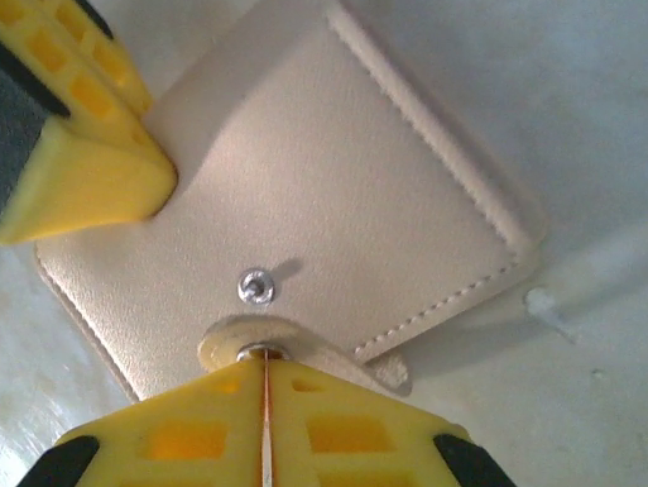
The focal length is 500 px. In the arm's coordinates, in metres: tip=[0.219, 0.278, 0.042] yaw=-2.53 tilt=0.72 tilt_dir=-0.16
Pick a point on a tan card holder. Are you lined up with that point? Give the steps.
Tan card holder: pixel (330, 177)
Where the gripper would land, going straight down: (303, 363)
Gap right in the picture: about 0.008 m
Gap up in the picture: about 0.039 m
Picture right, in the arm's axes = (cos(yaw), sin(yaw)) = (cos(-2.53), sin(-2.53)) = (-0.819, -0.574)
Picture up, in the arm's axes = (-sin(yaw), cos(yaw)) = (0.574, -0.819)
Move = gap right * picture right + gap up * picture up = 0.008 * (-0.819, -0.574) + 0.039 * (0.574, -0.819) = (0.016, -0.037) m
New position = tip + move = (0.219, 0.278) + (0.016, -0.037) = (0.235, 0.241) m
Distance to move = sqrt(0.016^2 + (-0.037)^2) = 0.040 m
Lined up (within 0.02 m)? 0.040 >= 0.02, so no
